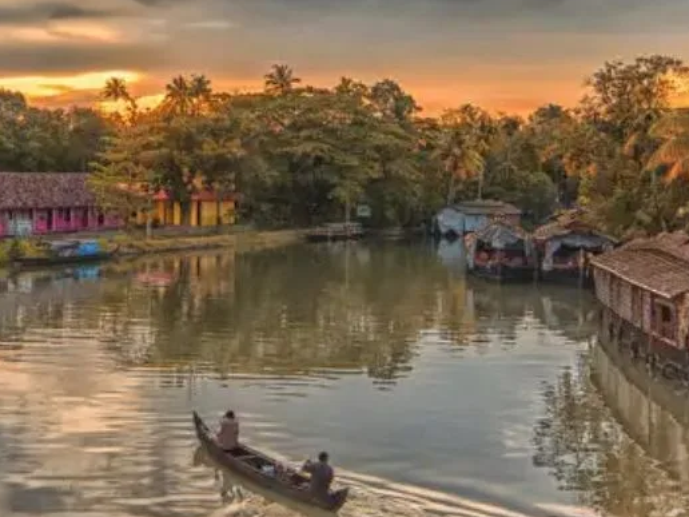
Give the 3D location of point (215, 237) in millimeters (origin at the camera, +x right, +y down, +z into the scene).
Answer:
(-10420, -1719, 78582)

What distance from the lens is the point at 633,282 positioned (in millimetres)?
32153

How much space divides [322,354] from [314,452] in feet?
38.5

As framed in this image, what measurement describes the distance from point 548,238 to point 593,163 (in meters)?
5.86

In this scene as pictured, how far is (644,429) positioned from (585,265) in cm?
3088

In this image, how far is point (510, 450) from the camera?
21922 millimetres

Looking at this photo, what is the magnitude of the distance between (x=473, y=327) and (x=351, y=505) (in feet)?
75.3

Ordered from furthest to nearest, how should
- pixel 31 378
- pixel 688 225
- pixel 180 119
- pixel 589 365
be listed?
1. pixel 180 119
2. pixel 688 225
3. pixel 589 365
4. pixel 31 378

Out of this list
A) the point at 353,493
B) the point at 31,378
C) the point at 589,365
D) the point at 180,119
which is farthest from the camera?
the point at 180,119

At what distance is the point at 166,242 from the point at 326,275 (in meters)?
17.2

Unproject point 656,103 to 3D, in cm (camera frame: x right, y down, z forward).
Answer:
(1520, -763, 4972)

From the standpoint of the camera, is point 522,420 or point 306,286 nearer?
point 522,420

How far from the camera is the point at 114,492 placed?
17.9 metres

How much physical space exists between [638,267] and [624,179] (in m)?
17.0

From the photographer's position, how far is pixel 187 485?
61.3 ft

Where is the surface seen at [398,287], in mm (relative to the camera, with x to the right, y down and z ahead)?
(2933, 1614, 54950)

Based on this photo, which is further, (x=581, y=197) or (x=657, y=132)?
(x=581, y=197)

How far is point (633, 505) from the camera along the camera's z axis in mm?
18807

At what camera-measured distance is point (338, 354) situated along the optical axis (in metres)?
33.0

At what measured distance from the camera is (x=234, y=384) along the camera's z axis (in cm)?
2786

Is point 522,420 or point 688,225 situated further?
point 688,225

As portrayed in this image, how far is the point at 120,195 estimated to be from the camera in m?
71.4

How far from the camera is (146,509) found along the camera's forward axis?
56.5 ft
